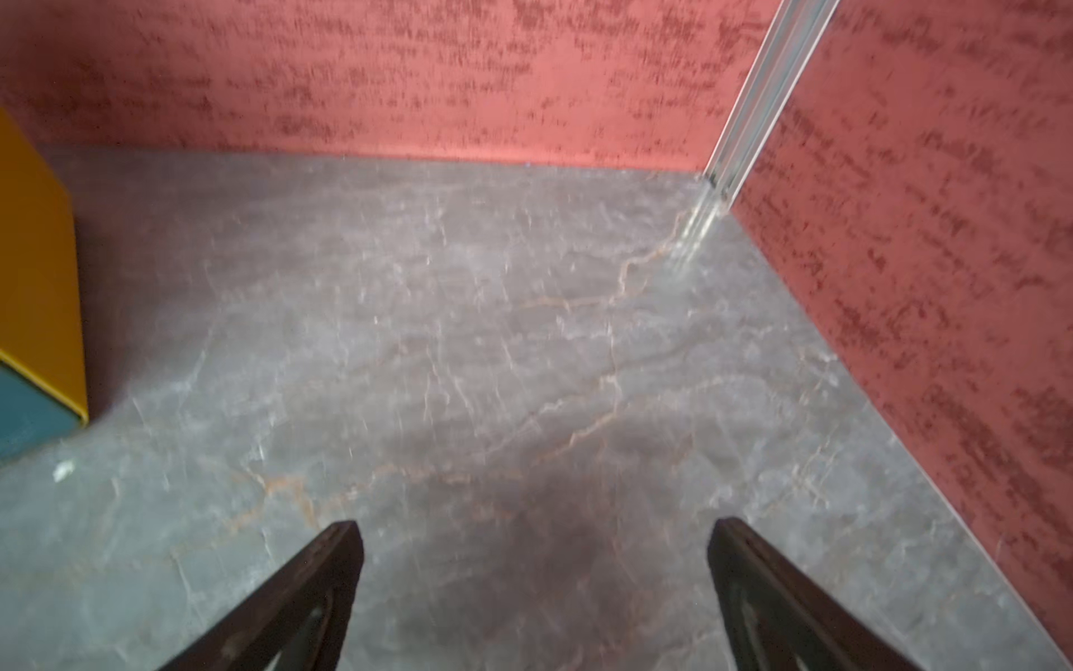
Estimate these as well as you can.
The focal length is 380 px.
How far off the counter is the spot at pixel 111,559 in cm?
0 cm
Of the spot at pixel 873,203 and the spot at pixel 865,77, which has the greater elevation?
the spot at pixel 865,77
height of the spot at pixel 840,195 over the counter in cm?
4 cm
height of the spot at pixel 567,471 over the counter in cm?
0 cm
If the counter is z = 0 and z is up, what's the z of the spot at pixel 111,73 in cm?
4 cm
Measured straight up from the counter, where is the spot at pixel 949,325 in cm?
3 cm
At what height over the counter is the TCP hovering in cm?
9 cm
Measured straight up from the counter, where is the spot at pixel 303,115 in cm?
2 cm
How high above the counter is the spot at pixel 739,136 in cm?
3 cm
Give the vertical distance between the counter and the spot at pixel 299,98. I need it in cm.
3 cm
